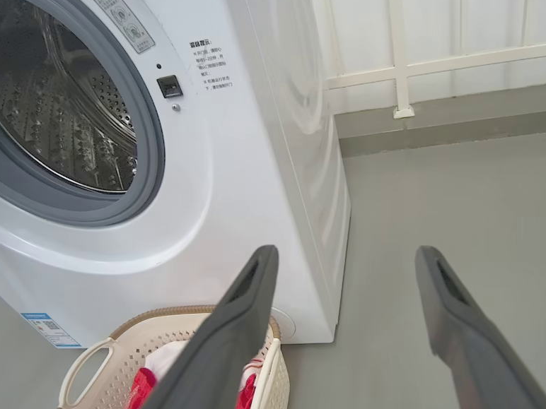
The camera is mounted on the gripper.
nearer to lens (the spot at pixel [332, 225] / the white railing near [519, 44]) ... The spot at pixel [332, 225].
